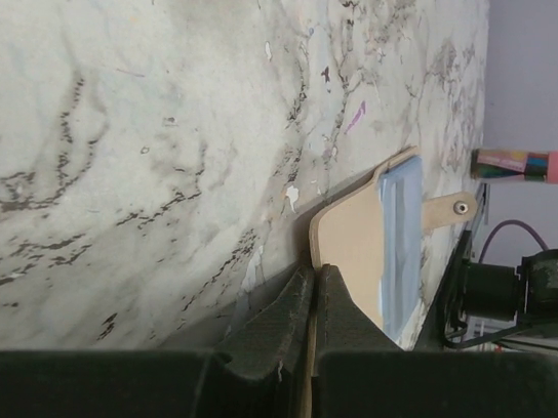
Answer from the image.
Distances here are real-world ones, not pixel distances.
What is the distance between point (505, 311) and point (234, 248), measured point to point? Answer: About 16.8 inches
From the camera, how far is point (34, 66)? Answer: About 2.8 inches
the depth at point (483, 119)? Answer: About 25.7 inches
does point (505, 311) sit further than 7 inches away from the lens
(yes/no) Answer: Yes
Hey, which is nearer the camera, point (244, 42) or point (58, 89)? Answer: Point (58, 89)
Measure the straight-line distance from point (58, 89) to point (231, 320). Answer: About 2.7 inches
